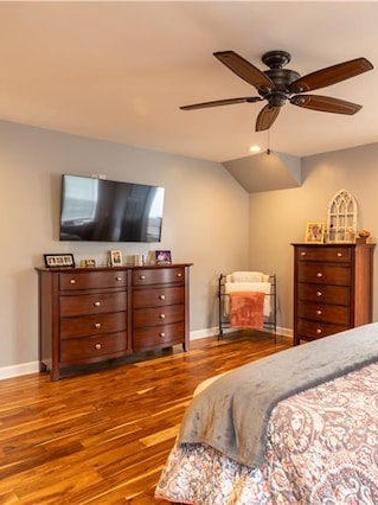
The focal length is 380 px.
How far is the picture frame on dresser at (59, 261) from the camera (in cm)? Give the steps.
Edges: (43, 260), (74, 260)
True span ≈ 32.1 cm
Span in pixels = 74 − 43 = 31 px
Distance from the camera = focal length × true span / span in pixels = 380 × 32.1 / 31 = 393.5 cm
